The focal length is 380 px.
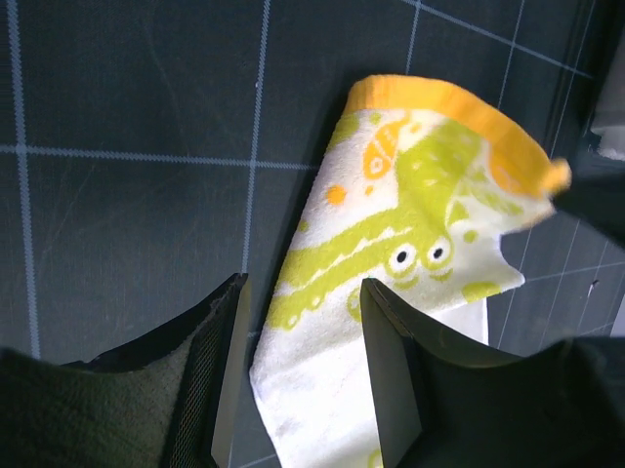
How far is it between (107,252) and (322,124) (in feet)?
0.452

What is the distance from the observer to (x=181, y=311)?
0.708ft

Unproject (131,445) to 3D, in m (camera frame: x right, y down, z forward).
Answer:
(-0.028, 0.032, 0.057)

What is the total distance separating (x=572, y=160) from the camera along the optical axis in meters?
0.402

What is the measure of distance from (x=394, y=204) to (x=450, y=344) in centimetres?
19.0

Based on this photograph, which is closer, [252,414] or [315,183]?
[315,183]

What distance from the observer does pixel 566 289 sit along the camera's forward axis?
488mm

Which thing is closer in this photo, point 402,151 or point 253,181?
point 253,181

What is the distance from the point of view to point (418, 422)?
73mm

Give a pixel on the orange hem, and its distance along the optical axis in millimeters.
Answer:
(449, 107), 242 millimeters

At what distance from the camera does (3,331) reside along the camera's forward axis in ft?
0.566

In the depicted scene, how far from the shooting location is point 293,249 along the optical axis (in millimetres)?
234

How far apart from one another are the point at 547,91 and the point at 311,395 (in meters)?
0.336

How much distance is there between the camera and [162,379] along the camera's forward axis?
0.061 meters

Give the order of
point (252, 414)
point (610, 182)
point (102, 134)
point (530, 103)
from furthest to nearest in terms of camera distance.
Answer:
1. point (530, 103)
2. point (252, 414)
3. point (610, 182)
4. point (102, 134)

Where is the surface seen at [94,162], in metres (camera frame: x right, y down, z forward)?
(-0.100, -0.034, 0.173)

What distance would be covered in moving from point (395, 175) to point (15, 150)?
0.203 metres

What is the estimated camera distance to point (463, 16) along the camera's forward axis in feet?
0.876
